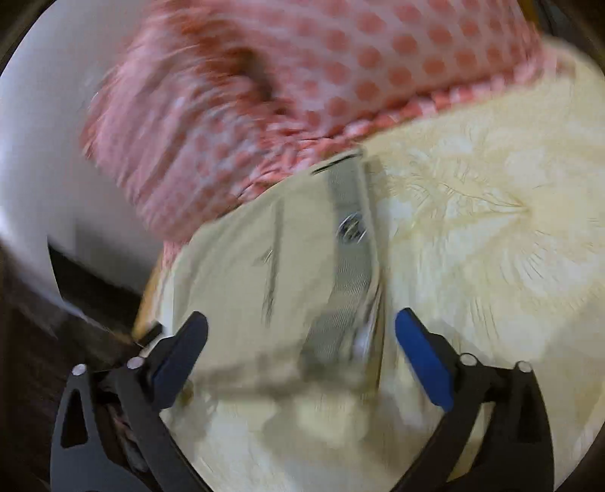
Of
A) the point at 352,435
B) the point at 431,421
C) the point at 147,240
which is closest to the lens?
the point at 431,421

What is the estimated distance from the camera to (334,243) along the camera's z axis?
18.5 centimetres

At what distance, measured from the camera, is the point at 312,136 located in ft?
0.992

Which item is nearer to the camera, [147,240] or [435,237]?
[435,237]

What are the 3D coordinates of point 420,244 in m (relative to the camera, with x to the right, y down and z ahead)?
(0.082, -0.002, 0.147)

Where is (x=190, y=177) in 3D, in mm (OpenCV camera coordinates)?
(-200, -125, 372)

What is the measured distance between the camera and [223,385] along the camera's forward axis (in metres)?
0.195

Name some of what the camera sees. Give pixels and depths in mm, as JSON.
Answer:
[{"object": "waistband", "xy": [351, 242], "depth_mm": 171}]

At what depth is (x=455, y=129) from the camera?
16.9 cm

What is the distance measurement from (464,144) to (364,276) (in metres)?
0.151

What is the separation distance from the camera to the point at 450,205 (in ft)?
0.471

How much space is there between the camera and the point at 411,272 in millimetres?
142

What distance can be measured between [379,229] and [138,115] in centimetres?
45.7

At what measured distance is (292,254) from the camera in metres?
0.213

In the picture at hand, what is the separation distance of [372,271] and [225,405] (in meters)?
0.189

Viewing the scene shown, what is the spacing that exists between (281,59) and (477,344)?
1.148 feet

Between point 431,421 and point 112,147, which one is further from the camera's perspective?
point 112,147

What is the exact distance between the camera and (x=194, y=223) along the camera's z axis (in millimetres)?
451
